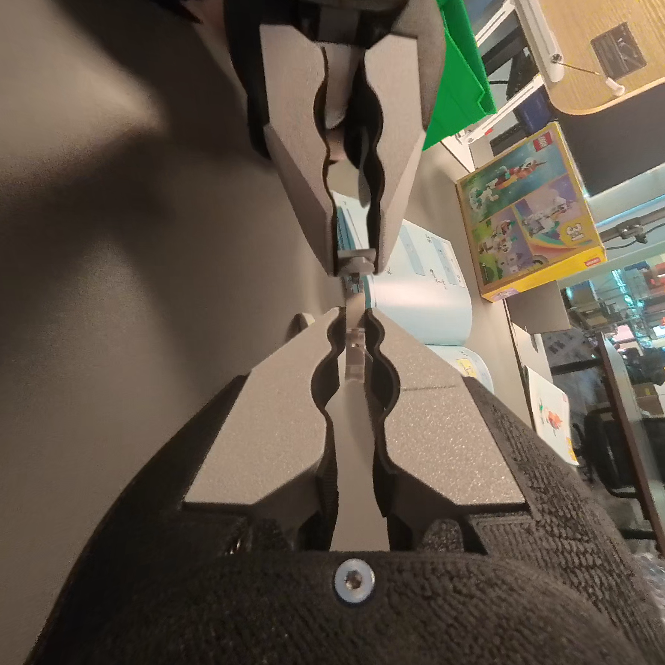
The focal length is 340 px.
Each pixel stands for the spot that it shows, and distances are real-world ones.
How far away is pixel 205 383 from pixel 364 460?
11.1 cm

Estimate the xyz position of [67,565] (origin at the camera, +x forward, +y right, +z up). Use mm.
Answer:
(114, -83, -75)

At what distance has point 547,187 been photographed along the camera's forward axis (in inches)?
16.47

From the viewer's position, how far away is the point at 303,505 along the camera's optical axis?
2.77 inches

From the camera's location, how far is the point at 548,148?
0.43 metres

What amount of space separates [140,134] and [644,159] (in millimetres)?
2495

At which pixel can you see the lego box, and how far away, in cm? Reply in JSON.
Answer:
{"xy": [529, 215], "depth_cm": 42.7}

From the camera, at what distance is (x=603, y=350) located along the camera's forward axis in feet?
6.36

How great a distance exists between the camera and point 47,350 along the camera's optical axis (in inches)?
5.09

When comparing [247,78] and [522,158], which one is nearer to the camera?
[247,78]

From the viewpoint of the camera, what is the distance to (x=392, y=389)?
92 millimetres

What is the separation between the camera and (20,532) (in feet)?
0.36

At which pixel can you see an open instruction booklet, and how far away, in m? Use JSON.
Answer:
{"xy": [422, 286], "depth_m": 0.296}

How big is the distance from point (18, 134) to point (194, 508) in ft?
0.54

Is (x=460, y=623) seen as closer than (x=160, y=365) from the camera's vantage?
Yes

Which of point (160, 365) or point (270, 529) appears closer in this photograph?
point (270, 529)

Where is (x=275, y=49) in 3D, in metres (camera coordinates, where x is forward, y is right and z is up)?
(0.145, -0.022, 0.114)

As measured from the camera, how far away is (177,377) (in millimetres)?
156

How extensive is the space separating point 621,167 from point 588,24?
189.0 cm
